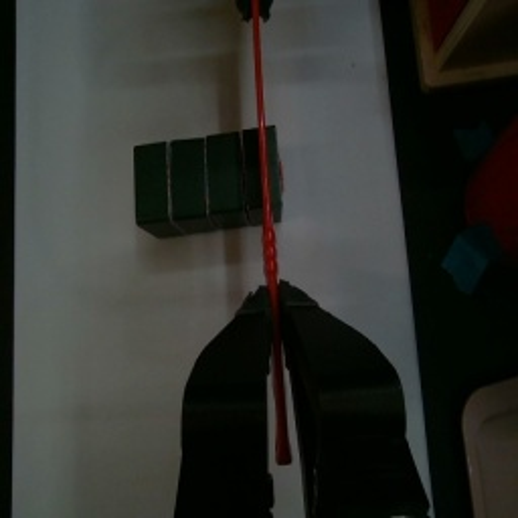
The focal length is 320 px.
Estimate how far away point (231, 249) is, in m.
0.189
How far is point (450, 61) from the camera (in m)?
0.184
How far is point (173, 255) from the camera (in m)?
0.190
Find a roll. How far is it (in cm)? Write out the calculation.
Location: (199, 179)
Endpoints: (169, 188), (208, 184)
Size in pixels = √((208 - 169)² + (188 - 184)²) = 39 px
Physical size ≈ 2.0 cm
Depth = focal length × physical size / size in pixels = 320 × 2.0 / 39 = 16.4 cm
